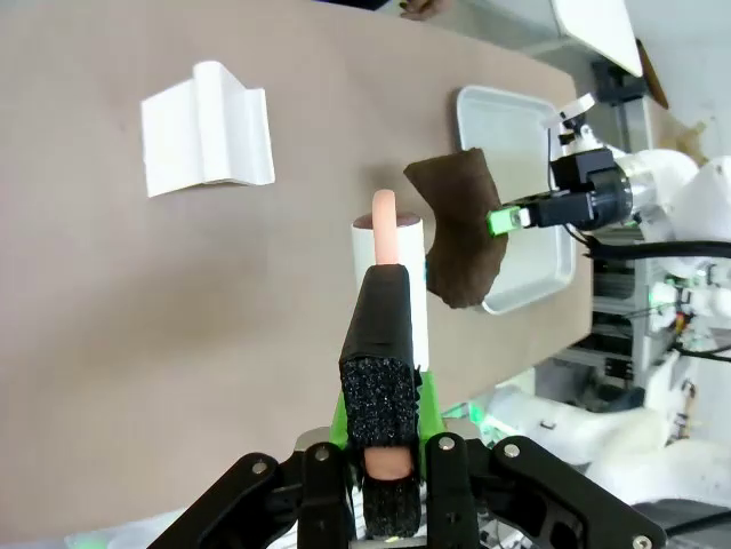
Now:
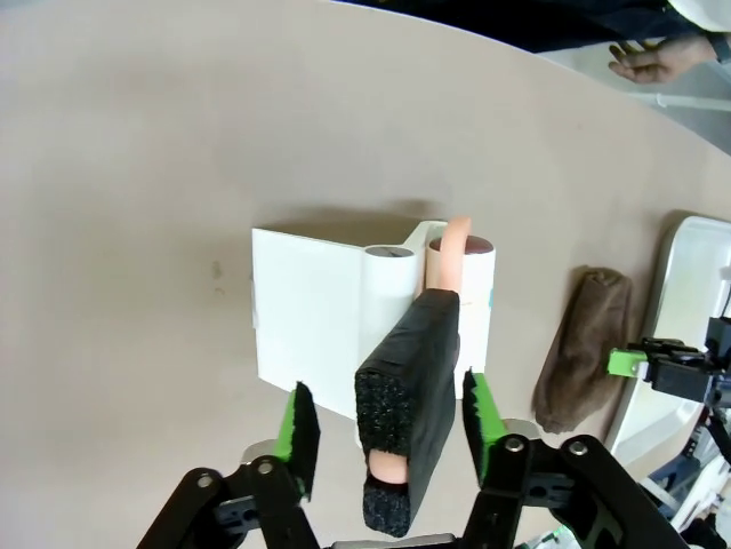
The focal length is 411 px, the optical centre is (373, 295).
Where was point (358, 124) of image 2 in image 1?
[196, 46]
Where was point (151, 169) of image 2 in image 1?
[85, 80]
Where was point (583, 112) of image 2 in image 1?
[347, 26]
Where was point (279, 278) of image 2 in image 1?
[156, 122]
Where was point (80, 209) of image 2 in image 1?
[44, 106]
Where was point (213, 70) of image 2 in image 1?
[117, 29]
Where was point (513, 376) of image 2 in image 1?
[345, 207]
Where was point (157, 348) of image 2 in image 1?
[83, 186]
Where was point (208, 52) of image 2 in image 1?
[114, 21]
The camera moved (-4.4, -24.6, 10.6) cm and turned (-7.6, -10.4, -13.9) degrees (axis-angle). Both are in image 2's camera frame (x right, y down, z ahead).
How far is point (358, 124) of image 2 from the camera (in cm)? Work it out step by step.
Same point in image 1: (196, 46)
Lens distortion: too large to triangulate
Depth by eye ≈ 24.5 cm
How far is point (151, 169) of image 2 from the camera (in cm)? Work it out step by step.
Same point in image 1: (85, 80)
Lens distortion: too large to triangulate
Depth by eye ≈ 20.8 cm
